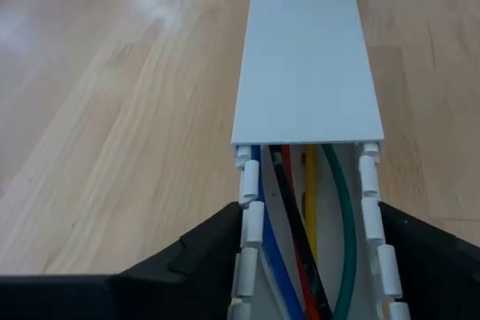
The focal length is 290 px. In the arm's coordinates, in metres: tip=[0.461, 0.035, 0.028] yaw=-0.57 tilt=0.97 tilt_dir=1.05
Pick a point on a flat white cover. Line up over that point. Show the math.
Flat white cover: at (306, 72)
Where the gripper would land: (311, 232)
Offset right in the picture: about 0.002 m
Offset up in the picture: about 0.044 m
Picture right, in the arm's axes = (cos(yaw), sin(yaw)) = (cos(-0.57), sin(-0.57)) = (0.842, -0.540)
Picture up, in the arm's axes = (-sin(yaw), cos(yaw)) = (0.540, 0.842)
Move = offset right * picture right + offset up * picture up = 0.002 * (0.842, -0.540) + 0.044 * (0.540, 0.842) = (0.025, 0.036) m
Goal = tip + move = (0.461, 0.035) + (0.025, 0.036) = (0.486, 0.071) m
Length of the move = sqrt(0.025^2 + 0.036^2) = 0.044 m
Lined up before the move (within 0.02 m)? 0.044 >= 0.02, so no
